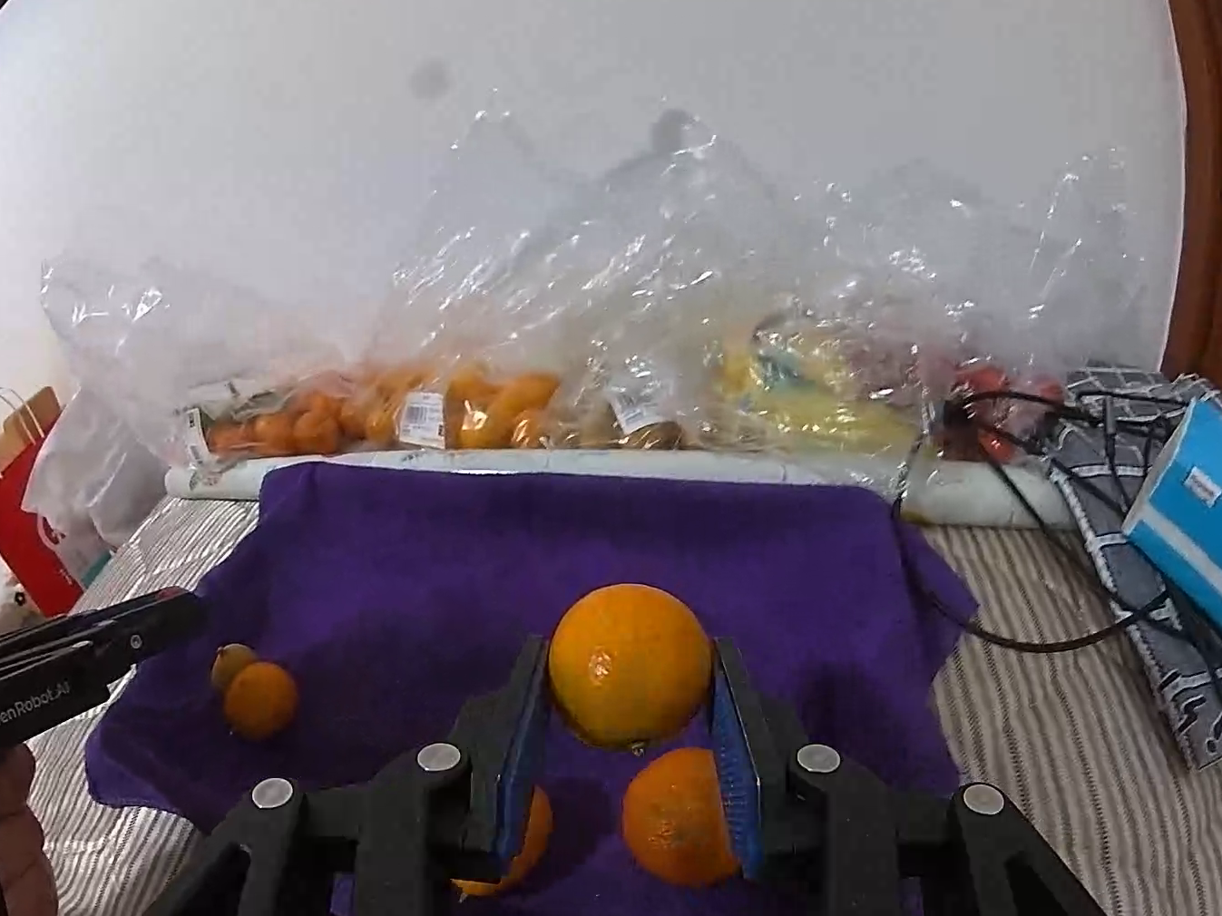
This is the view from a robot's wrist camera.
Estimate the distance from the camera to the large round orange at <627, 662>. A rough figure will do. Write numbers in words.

ninety-seven millimetres

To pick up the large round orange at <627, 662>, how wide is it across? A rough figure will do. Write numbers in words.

thirty-two millimetres

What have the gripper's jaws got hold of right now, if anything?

An orange

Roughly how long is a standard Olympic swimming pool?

An Olympic swimming pool is 50 metres long.

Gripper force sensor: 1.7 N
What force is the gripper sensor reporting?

1.7 N

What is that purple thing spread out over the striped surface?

It is a piece of purple cloth.

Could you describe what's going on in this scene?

A gripper is at work above a striped surface with a cloth laid over it and some round fruit on top. Behind it, clear plastic bags of produce are lined up against a pale wall. Dark cables and a blue and white object are on the right.

